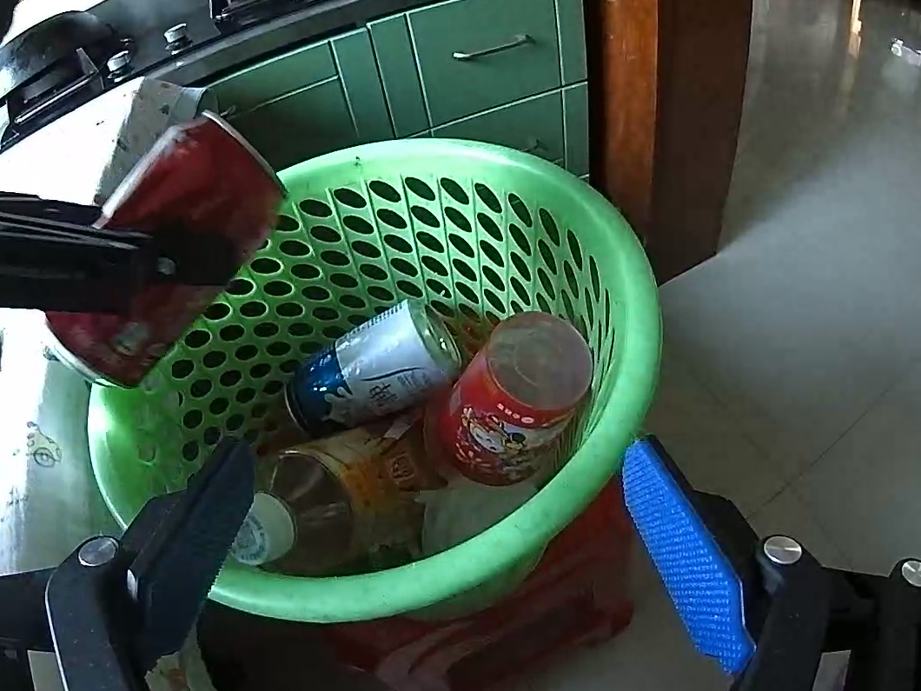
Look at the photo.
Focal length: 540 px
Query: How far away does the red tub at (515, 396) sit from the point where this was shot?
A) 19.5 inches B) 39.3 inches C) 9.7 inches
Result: C)
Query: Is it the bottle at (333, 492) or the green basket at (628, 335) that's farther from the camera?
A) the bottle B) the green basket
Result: A)
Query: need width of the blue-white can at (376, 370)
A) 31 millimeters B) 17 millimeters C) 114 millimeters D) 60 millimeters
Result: D)
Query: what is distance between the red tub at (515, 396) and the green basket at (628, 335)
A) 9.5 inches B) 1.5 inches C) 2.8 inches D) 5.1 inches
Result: C)
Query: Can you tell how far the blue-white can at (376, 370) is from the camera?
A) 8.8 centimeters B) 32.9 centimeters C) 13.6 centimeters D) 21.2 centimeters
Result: B)
